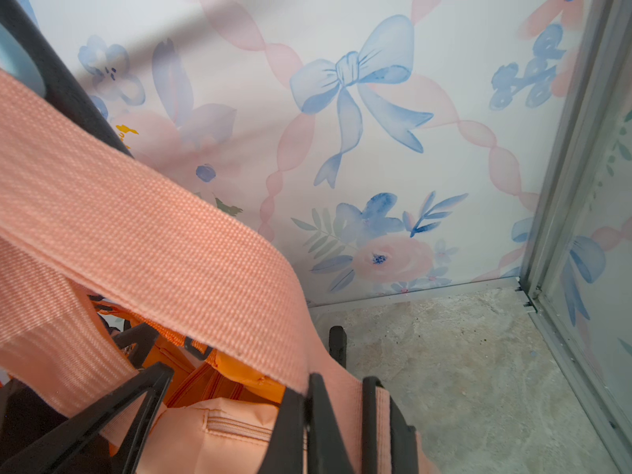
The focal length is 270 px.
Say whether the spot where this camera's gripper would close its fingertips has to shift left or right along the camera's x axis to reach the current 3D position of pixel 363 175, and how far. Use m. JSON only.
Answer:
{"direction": "right", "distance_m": 0.072}

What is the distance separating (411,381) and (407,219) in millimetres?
245

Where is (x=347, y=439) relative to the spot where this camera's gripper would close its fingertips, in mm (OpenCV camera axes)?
(14, 28, 15)

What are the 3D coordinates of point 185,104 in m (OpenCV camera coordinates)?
(-0.170, -0.161, 0.341)

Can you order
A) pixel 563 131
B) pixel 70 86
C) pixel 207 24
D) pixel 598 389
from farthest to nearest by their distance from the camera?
pixel 598 389, pixel 563 131, pixel 207 24, pixel 70 86

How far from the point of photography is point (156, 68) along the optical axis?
0.317 metres

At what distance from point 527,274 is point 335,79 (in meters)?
0.463

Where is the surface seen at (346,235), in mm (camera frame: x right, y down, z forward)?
(52, -2, 470)

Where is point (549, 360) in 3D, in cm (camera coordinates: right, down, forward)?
(34.5, 17.0, 39.7)

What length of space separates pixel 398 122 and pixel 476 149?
11.6cm

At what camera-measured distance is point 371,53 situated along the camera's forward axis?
29.9 centimetres

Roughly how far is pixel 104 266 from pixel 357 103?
326 millimetres

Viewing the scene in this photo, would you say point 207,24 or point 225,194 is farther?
point 225,194

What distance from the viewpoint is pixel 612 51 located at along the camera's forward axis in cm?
26.6

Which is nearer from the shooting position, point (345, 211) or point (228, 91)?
point (228, 91)

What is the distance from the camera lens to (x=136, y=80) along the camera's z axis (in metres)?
0.326

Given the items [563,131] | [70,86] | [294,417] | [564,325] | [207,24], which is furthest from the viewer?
[564,325]

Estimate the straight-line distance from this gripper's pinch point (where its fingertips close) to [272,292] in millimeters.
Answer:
36

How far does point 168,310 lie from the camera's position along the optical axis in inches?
2.98

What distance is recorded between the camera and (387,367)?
455 mm

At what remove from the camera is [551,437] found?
344 millimetres

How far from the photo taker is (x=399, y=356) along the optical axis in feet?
1.514

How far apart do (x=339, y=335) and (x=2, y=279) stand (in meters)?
0.448

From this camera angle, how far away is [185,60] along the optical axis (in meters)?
0.310

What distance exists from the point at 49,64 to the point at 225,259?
0.098 m

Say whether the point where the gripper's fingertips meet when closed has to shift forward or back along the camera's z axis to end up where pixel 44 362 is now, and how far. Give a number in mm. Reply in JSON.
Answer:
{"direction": "forward", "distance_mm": 34}

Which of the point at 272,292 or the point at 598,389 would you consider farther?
the point at 598,389
